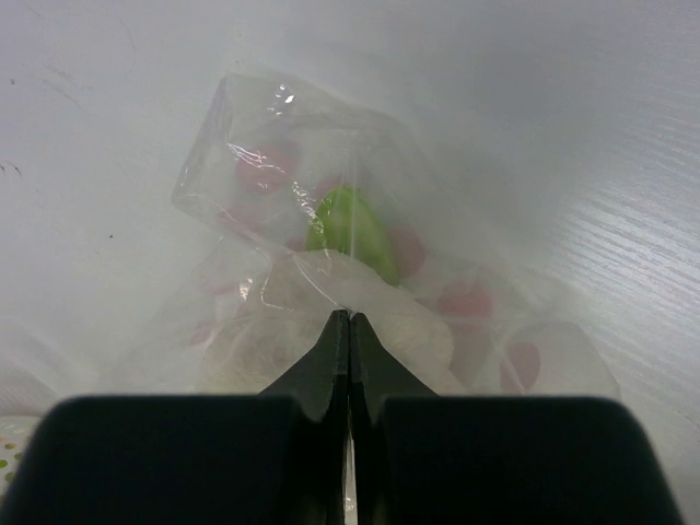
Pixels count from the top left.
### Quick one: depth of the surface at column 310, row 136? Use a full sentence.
Along the camera's viewing axis, the surface at column 310, row 136 is 0.214 meters out.

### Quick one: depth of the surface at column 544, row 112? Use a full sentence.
Along the camera's viewing axis, the surface at column 544, row 112 is 0.171 meters out.

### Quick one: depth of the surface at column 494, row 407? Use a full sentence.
Along the camera's viewing axis, the surface at column 494, row 407 is 0.033 meters out.

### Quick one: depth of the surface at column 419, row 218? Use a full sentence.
Along the camera's viewing axis, the surface at column 419, row 218 is 0.199 meters out.

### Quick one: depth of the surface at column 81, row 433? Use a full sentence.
Along the camera's viewing axis, the surface at column 81, row 433 is 0.032 meters out.

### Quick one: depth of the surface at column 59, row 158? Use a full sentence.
Along the camera's viewing axis, the surface at column 59, row 158 is 0.291 meters out.

